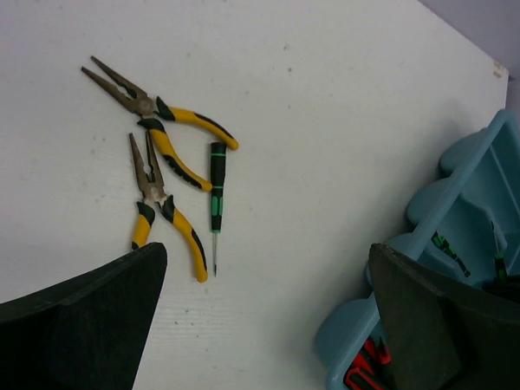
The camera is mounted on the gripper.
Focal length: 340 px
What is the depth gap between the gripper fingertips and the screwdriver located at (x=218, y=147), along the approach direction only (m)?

0.198 meters.

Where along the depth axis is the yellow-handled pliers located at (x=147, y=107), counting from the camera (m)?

0.324 meters.

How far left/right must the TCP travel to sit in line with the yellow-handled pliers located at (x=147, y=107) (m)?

0.121 meters left.

